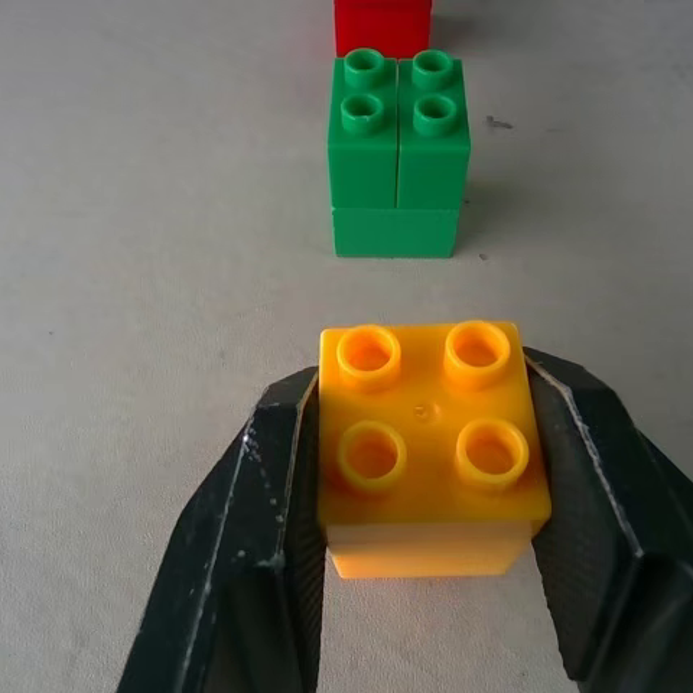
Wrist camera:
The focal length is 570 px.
From the yellow cube at (432,446), the spot where the green cube at (389,152) is lies, in the camera's frame, 0.5 cm left, 5.7 cm up and 4.3 cm forward.
Going from the red cube at (381,22) to the yellow cube at (432,446) in camera left/right, up/down and forward/back terms: 0.5 cm right, 11.6 cm down and 9.5 cm back.
